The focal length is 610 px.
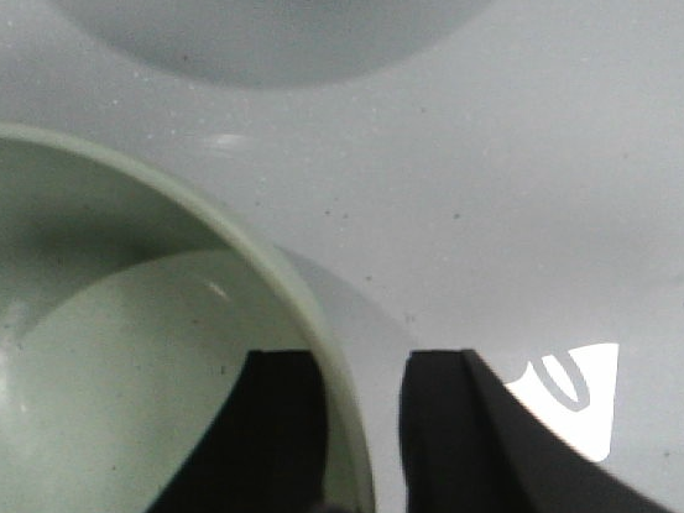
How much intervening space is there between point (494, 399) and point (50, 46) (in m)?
0.141

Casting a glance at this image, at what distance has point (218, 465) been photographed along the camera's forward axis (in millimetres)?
84

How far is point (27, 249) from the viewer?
15.4 centimetres

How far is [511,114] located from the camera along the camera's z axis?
14.7cm

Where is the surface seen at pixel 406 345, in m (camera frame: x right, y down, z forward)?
(0.017, 0.023, 0.159)

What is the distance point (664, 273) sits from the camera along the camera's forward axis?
0.148 m

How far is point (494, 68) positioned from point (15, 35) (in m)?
0.123

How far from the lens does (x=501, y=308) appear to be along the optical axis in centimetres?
15.4

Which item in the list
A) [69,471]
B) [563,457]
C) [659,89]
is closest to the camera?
[563,457]

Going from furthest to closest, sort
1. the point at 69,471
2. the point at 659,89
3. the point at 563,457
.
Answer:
1. the point at 69,471
2. the point at 659,89
3. the point at 563,457

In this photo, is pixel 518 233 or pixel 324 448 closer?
pixel 324 448

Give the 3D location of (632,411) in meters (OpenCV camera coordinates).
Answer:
(0.073, 0.038, 0.154)

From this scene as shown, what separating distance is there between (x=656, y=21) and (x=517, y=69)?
3.2 cm

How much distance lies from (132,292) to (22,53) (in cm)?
6.9

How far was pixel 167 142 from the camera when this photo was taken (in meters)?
0.159

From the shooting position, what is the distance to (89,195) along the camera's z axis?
14.4cm

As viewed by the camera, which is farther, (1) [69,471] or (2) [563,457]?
(1) [69,471]

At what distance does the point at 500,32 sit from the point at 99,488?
16.1 cm

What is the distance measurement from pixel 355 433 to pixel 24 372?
0.343 feet

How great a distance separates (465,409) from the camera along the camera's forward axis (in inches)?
3.78

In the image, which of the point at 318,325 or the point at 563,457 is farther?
the point at 318,325

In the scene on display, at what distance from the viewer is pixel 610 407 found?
0.508 ft

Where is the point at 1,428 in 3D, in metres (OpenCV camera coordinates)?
(-0.095, 0.048, 0.175)
